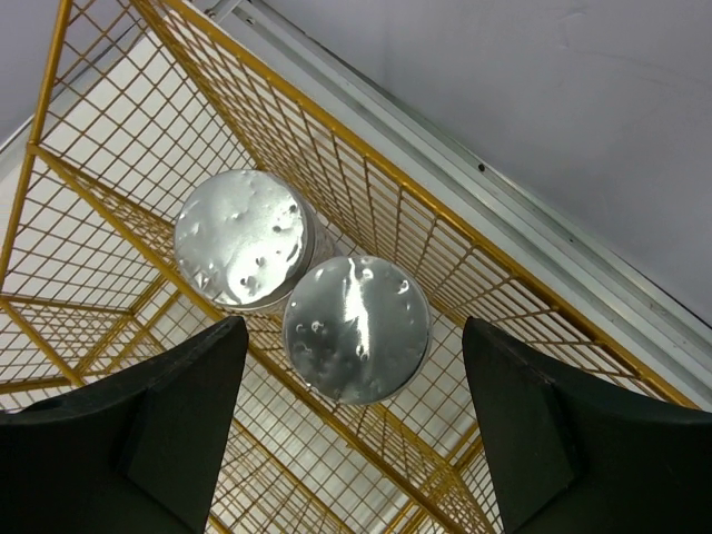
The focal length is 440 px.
To grasp the silver lid at (357, 316), the gripper must open about six centimetres.
The estimated depth of the silver lid at (357, 316) from the camera is sixteen centimetres.
